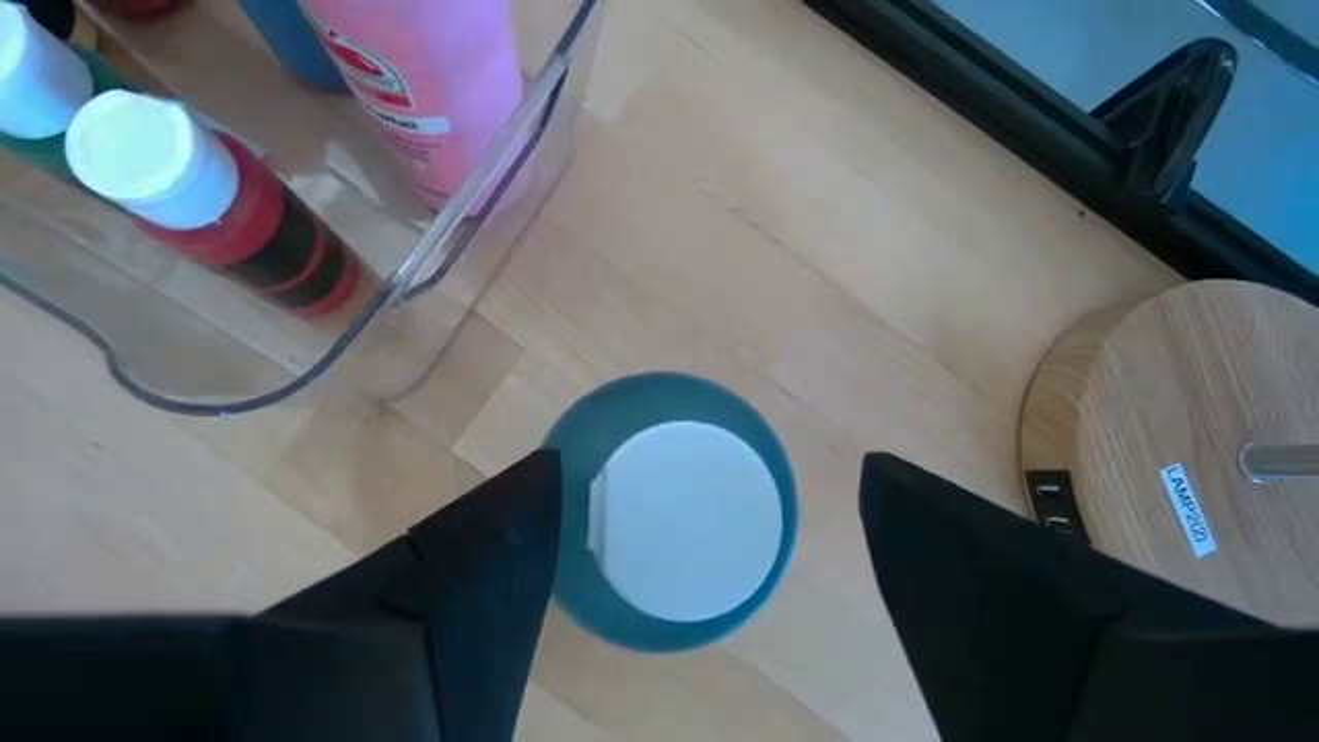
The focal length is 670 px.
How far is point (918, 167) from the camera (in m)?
0.287
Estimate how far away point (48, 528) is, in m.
0.228
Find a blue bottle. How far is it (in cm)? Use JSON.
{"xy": [295, 48], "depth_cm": 23.5}
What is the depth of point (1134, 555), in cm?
23.6
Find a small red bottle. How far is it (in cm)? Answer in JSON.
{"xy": [176, 172], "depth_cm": 15.2}
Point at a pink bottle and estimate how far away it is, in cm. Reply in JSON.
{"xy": [423, 52], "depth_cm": 15.5}
